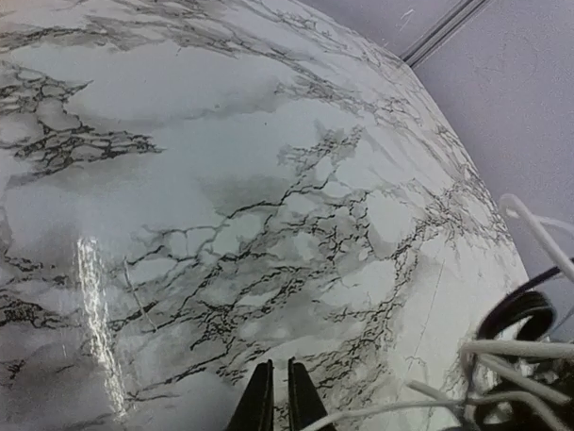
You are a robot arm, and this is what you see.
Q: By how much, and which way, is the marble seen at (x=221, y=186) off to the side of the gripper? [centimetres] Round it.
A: 3 centimetres to the left.
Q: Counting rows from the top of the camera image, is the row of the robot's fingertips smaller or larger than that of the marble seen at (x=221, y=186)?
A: Larger.
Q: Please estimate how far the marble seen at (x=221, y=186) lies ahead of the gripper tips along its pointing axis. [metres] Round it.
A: About 0.08 metres.
